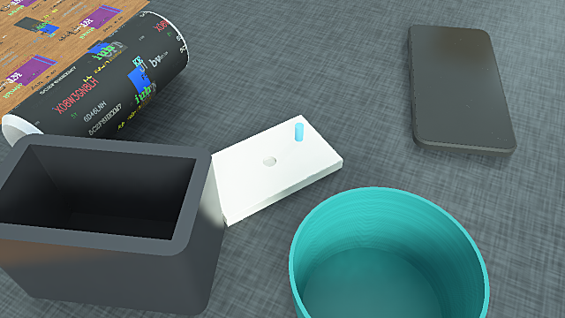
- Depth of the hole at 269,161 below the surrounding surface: 3mm
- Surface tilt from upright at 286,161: 90 degrees
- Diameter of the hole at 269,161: 9mm
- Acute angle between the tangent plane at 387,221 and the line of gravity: 7 degrees
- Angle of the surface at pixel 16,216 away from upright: 0 degrees
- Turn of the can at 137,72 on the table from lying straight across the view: 62 degrees
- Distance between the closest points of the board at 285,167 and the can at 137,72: 58mm
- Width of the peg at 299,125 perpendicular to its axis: 6mm
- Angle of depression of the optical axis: 50 degrees
